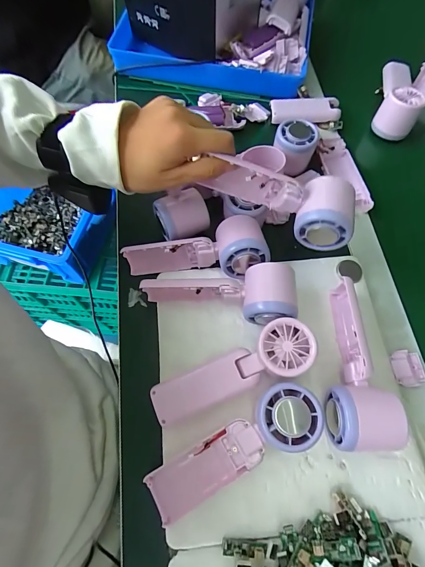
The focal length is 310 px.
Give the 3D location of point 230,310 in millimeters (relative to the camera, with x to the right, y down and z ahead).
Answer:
(20, 31, 361)

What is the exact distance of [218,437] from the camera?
29.4 cm

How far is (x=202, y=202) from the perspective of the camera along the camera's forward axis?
1.218ft

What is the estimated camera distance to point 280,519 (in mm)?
285

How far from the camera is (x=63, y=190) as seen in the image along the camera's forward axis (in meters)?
0.35

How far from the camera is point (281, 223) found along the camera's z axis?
42.0 cm

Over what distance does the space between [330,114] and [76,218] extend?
21.35 inches

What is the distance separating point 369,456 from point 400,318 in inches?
6.26

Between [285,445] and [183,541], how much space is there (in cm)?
13.0

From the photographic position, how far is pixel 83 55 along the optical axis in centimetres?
74.4

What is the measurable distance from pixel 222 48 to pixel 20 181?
0.38 m

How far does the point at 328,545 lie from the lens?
26.6 cm

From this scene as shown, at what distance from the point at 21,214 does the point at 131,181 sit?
54.4 centimetres

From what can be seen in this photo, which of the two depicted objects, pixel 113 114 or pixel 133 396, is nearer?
pixel 113 114

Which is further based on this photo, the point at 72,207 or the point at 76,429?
the point at 72,207

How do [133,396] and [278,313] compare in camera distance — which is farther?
[133,396]

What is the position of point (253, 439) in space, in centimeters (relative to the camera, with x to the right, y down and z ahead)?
(3.7, 14.0, 28.1)

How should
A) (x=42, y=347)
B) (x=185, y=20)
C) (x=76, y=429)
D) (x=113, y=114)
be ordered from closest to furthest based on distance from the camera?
1. (x=113, y=114)
2. (x=42, y=347)
3. (x=76, y=429)
4. (x=185, y=20)

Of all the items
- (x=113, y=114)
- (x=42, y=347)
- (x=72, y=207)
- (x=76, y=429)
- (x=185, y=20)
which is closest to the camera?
(x=113, y=114)

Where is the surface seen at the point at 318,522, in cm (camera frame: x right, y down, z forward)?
(9.6, 21.5, 28.3)

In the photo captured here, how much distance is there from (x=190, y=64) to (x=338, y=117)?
0.24 metres

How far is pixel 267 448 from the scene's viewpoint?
306 millimetres

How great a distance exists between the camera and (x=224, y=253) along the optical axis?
34.3 cm
